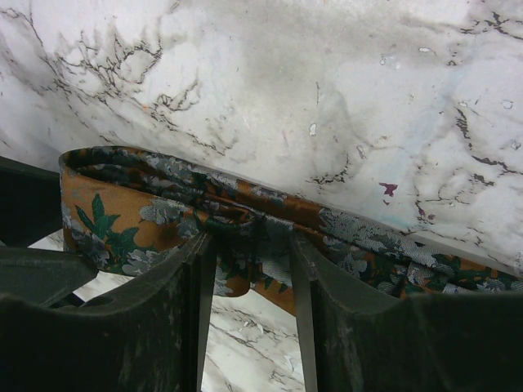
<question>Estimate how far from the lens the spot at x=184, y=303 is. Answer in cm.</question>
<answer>roughly 9.2 cm</answer>
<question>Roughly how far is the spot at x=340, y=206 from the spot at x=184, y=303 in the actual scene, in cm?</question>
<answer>roughly 7.7 cm</answer>
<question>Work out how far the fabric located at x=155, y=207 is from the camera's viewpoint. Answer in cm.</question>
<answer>roughly 14.1 cm</answer>
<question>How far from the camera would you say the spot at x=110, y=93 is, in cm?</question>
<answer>roughly 17.4 cm</answer>
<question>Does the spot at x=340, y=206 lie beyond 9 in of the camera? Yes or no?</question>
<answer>no</answer>
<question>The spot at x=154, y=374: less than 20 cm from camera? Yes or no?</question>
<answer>yes</answer>
